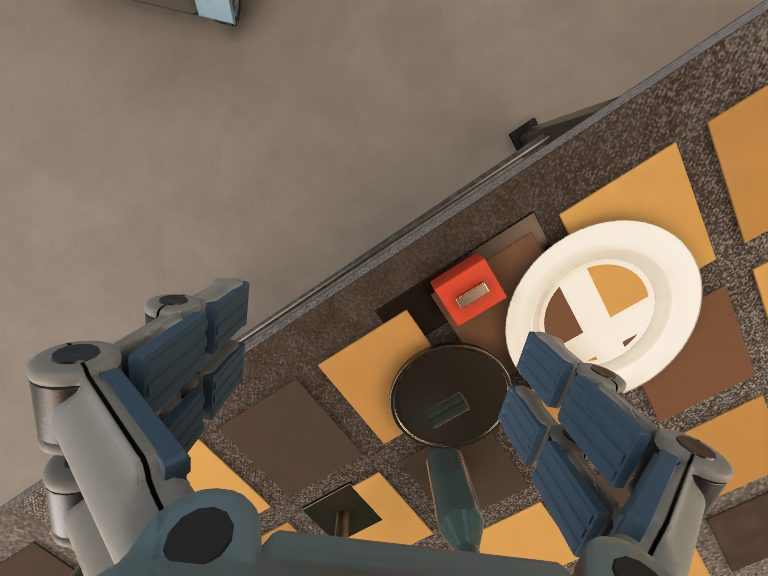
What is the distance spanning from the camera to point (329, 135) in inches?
41.98

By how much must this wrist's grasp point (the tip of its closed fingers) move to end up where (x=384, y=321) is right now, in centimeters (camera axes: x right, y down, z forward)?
(0.1, 1.6, 30.0)

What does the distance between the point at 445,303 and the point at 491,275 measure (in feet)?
0.210

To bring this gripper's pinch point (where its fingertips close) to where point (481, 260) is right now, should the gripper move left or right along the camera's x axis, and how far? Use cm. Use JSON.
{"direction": "right", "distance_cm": 11.6}

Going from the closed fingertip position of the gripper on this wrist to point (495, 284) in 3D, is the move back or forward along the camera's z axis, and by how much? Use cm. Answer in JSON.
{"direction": "forward", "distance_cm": 25.0}

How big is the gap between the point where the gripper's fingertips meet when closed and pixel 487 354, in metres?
0.332

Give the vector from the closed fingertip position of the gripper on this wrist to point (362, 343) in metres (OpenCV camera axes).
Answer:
(-0.030, 0.047, 0.307)

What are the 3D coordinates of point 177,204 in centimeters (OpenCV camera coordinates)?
(-70.8, -28.6, 112.0)

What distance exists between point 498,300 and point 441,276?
7.6 centimetres

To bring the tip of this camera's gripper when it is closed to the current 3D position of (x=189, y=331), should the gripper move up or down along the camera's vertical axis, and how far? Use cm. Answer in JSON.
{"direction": "up", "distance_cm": 1.8}

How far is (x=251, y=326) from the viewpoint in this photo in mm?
1268

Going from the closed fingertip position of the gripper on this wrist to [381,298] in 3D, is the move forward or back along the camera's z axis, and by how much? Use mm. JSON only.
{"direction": "forward", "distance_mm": 292}

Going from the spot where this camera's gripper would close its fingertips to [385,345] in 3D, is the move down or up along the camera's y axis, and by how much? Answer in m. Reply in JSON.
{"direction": "down", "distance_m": 0.050}

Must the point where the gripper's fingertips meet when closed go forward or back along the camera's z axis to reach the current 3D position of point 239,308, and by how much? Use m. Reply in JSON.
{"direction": "back", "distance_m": 0.019}

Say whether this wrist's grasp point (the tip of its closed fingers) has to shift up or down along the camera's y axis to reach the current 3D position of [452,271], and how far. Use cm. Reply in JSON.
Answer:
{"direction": "up", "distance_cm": 5.1}

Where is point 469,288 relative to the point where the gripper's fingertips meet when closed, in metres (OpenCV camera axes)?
(0.103, -0.029, 0.249)

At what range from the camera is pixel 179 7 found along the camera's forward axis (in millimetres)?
865

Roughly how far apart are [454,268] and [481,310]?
6.2 cm

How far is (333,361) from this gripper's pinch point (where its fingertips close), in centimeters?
33.1

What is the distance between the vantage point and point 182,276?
1.199 m
